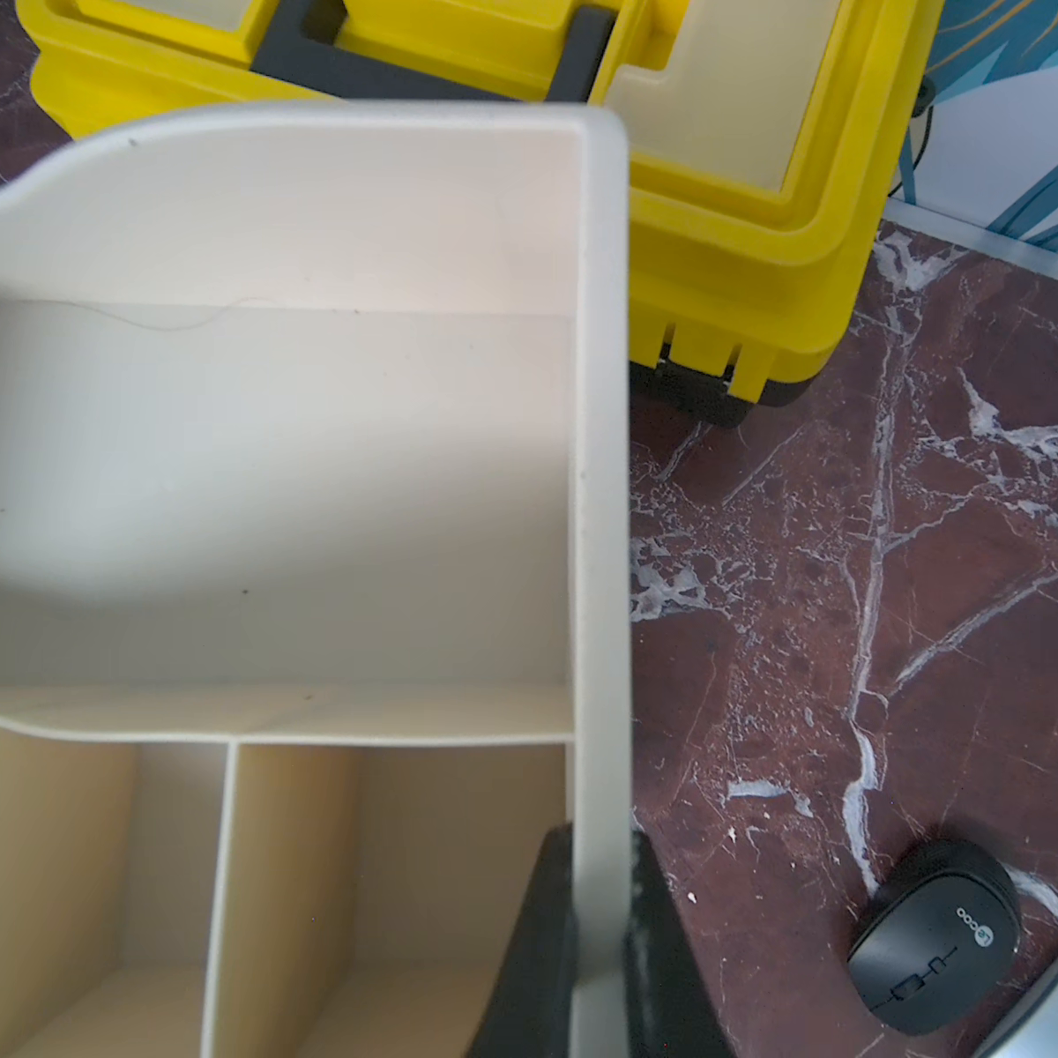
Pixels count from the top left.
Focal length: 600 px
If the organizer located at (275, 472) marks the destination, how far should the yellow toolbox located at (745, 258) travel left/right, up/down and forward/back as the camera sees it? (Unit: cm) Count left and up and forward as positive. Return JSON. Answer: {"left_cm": 13.2, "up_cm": -7.2, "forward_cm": -5.1}
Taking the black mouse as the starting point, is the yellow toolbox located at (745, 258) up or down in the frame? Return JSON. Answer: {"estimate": "up"}
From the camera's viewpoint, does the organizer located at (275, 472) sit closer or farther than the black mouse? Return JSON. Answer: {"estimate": "closer"}
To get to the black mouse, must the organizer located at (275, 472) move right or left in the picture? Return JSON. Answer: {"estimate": "right"}
